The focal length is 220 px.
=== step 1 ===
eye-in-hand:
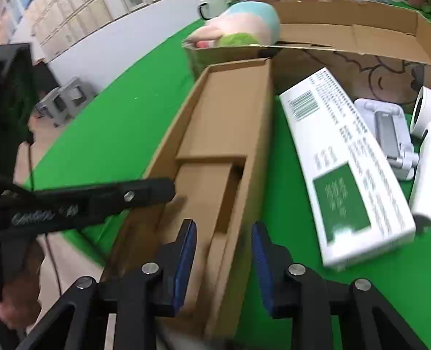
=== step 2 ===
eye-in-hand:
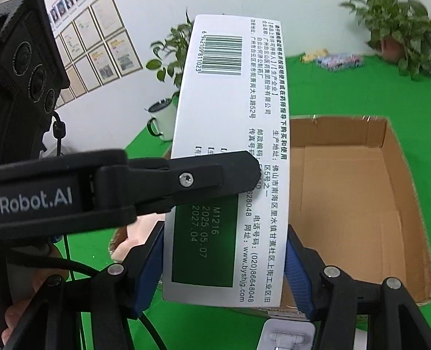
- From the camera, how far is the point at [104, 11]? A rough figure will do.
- 110 centimeters
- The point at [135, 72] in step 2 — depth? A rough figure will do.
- 140 centimeters
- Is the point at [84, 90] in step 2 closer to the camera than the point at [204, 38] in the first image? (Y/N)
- N
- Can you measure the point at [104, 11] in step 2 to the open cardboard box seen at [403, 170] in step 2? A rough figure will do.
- 177 centimeters
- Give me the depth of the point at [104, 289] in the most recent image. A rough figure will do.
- 6 centimeters
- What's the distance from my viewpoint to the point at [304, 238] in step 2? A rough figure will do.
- 29 centimeters
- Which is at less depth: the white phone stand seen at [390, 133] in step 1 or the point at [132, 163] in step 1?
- The white phone stand seen at [390, 133] in step 1
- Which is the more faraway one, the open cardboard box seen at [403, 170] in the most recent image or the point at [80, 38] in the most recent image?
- The point at [80, 38] in the most recent image
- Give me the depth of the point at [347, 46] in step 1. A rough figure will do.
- 31 centimeters
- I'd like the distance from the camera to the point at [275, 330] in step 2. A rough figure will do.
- 20 centimeters
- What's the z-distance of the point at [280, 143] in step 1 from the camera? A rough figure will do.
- 23 centimeters
